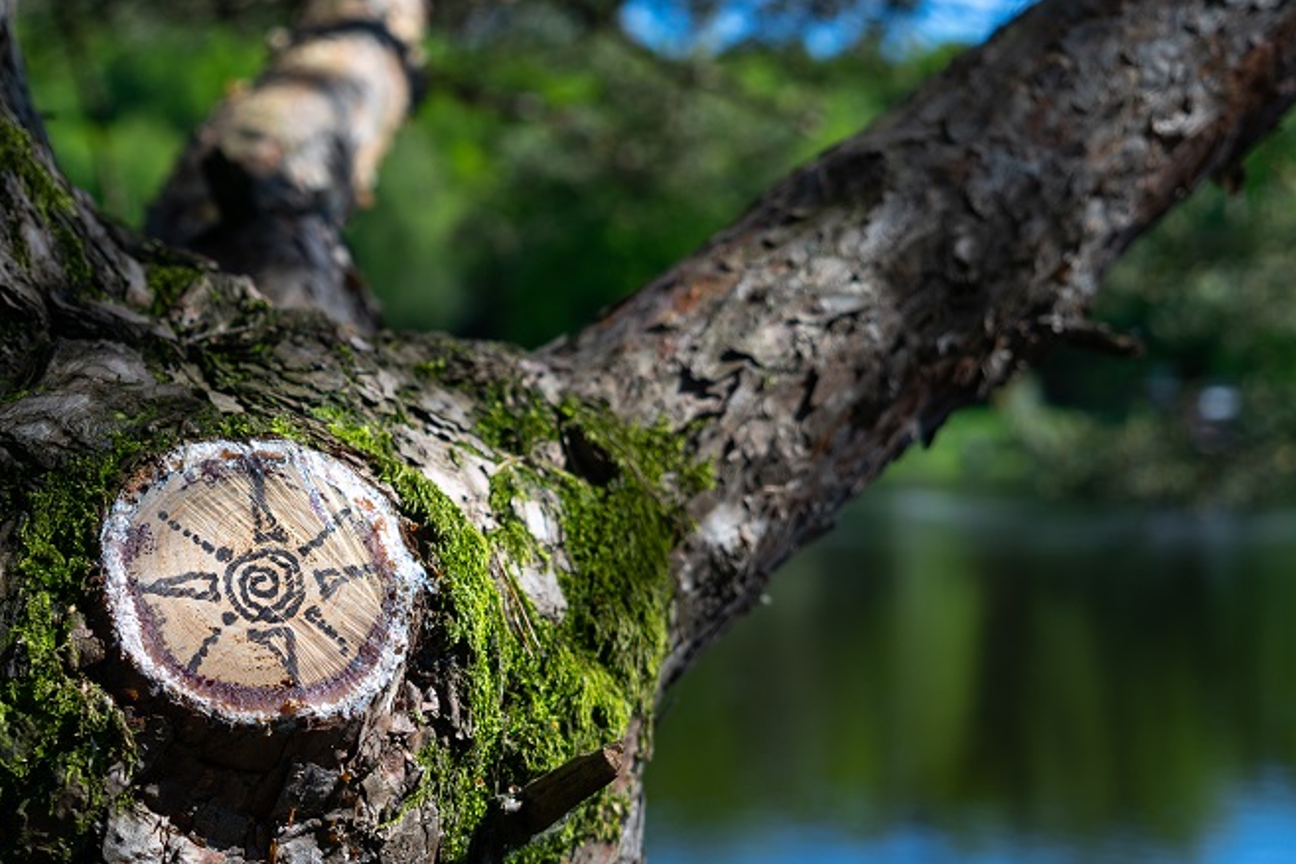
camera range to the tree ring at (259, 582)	729 millimeters.
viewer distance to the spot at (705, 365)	913 millimeters.
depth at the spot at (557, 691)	800 millimeters.
